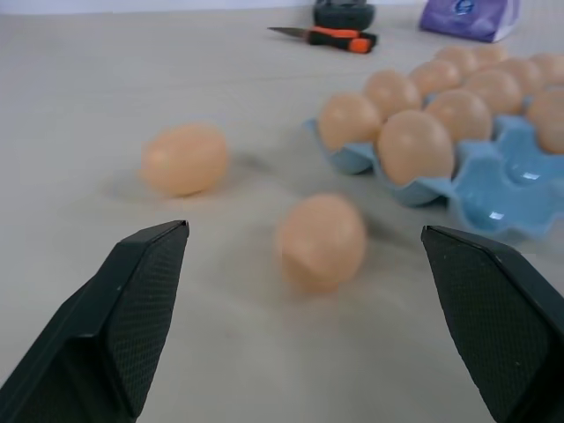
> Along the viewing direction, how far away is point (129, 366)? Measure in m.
roughly 0.064 meters
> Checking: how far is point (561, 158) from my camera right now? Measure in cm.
roughly 20.3 centimeters
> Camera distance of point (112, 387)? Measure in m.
roughly 0.061 meters
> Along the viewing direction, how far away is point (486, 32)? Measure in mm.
roughly 492 millimeters
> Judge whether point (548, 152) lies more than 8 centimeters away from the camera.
yes
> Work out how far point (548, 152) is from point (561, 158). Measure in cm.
roughly 0.8 centimeters
